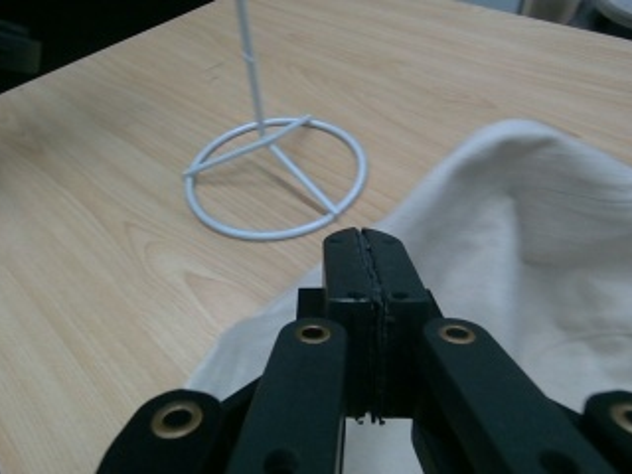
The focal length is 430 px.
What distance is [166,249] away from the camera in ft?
0.95

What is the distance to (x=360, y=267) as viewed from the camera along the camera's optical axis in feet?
0.30

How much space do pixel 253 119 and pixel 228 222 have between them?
12.4cm

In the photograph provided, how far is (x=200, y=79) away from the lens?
0.44 meters

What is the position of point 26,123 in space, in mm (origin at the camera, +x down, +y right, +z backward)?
(-108, -275, -410)

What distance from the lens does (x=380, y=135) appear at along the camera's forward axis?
35.2cm

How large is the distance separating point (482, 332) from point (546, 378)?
16.0cm

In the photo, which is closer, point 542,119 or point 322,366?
point 322,366

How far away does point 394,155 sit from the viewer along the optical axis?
0.33 metres

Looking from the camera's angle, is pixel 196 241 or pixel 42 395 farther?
pixel 196 241

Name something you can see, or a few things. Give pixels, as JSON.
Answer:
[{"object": "cap", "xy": [579, 245]}]

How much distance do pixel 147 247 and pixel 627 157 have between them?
351 millimetres

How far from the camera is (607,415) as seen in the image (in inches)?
2.11

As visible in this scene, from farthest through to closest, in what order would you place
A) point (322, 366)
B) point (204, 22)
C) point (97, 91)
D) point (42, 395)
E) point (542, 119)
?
1. point (204, 22)
2. point (97, 91)
3. point (542, 119)
4. point (42, 395)
5. point (322, 366)

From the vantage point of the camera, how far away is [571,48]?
1.386 feet

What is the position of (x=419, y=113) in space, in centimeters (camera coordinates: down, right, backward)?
(-10.6, 8.9, -36.7)

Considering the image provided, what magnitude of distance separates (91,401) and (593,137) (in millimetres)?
385

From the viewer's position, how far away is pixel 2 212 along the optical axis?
330mm
